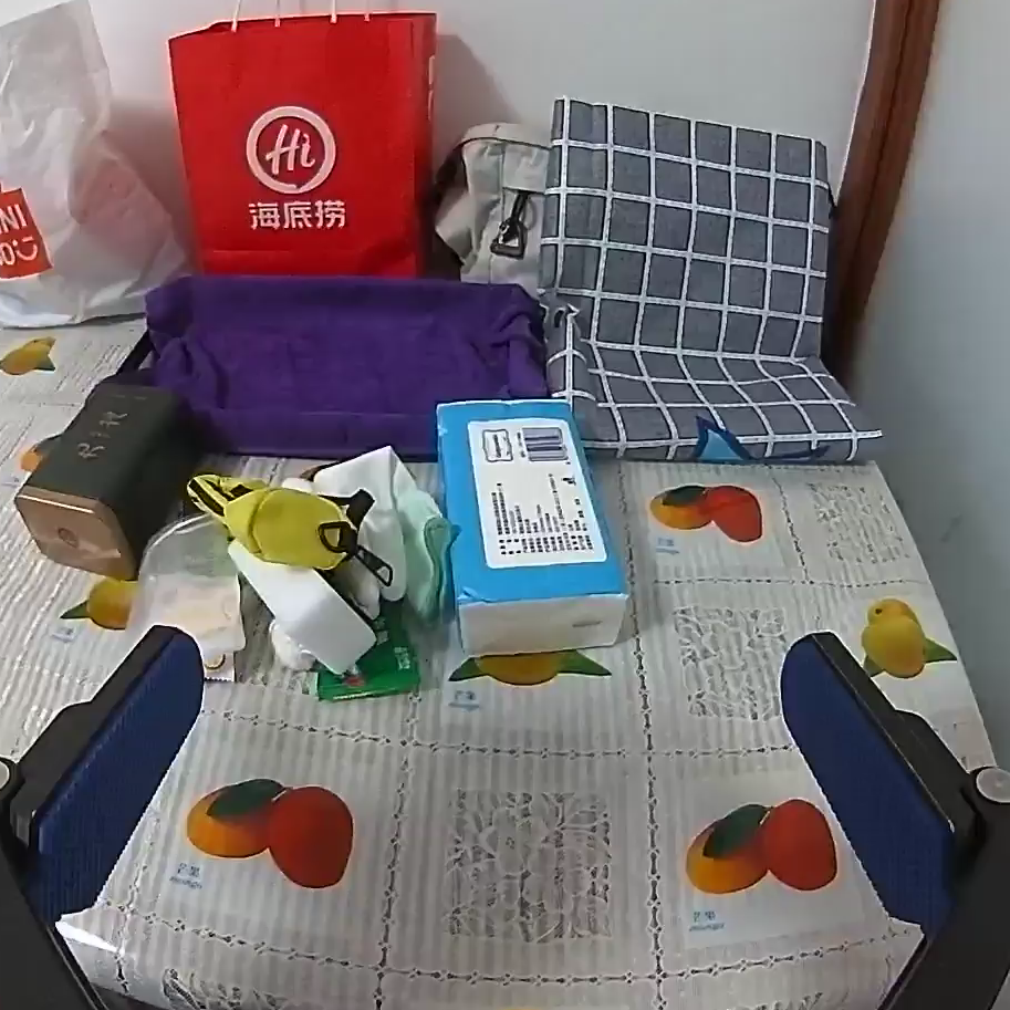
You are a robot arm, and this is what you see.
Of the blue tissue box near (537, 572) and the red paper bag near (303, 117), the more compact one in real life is the blue tissue box.
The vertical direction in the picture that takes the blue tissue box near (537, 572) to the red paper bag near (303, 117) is up.
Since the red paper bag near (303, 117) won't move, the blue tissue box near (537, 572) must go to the left in the image to meet it.
